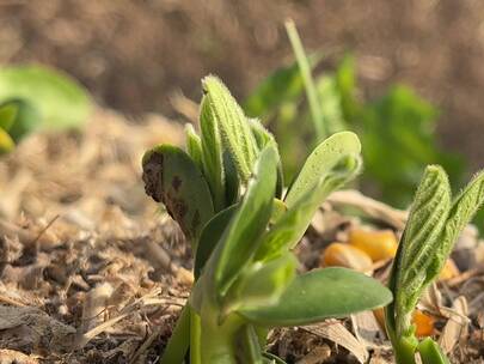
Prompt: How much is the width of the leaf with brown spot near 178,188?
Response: 0.009 metres

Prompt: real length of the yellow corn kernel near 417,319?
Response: 0.012 metres

